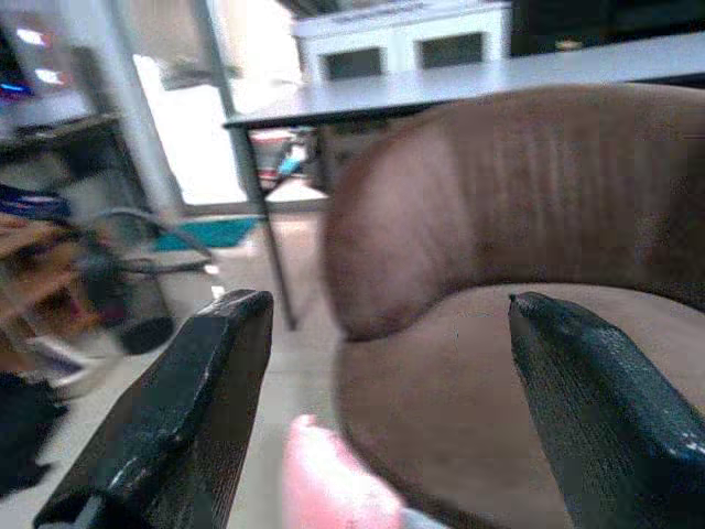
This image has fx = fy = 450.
Query: Is it more than 0.92 meters from the camera to the spot at pixel 333,501?
Result: no
Query: How far does the spot at pixel 472,132 lie from the point of view of this shot? Use a full sentence.
Result: The spot at pixel 472,132 is at a depth of 0.86 meters.
Query: In three-dimensional space, how far apart are the spot at pixel 472,132 and the spot at pixel 300,464? Use a full sentence.
Result: The straight-line distance between the spot at pixel 472,132 and the spot at pixel 300,464 is 0.66 meters.
Query: Going by depth from the camera, is the spot at pixel 509,497 the nearer one relative to the spot at pixel 300,464?
Result: yes
Query: What distance separates the spot at pixel 57,498 from the camera? Use a full sentence.
Result: From the viewpoint of this photo, the spot at pixel 57,498 is 0.05 meters away.
Query: What is the distance between the camera and the spot at pixel 557,194? Use a full sentence.
Result: The spot at pixel 557,194 has a depth from the camera of 0.83 meters.
Query: If I'm looking through this camera, how far away is the spot at pixel 241,449? Use a full sentence.
Result: The distance between the lens and the spot at pixel 241,449 is 0.08 meters.
Query: What is the distance between the spot at pixel 333,501 and the spot at pixel 241,449, measured point to point? Use a full sentence.
Result: The spot at pixel 241,449 lies at a distance from the spot at pixel 333,501 of about 0.57 meters.
